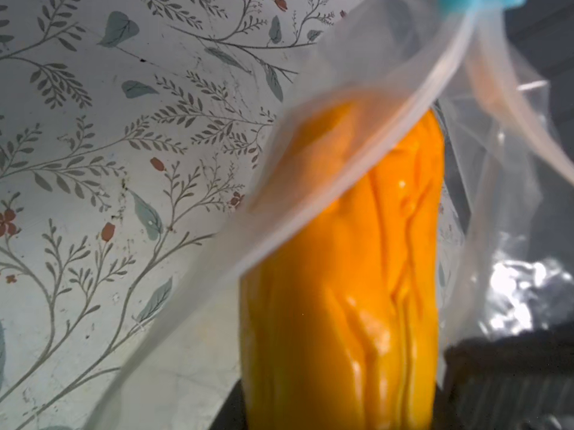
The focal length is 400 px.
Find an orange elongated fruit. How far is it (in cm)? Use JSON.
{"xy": [337, 300], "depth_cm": 6.3}
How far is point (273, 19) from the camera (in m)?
0.38
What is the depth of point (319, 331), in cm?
6.3
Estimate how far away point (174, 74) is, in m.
0.29
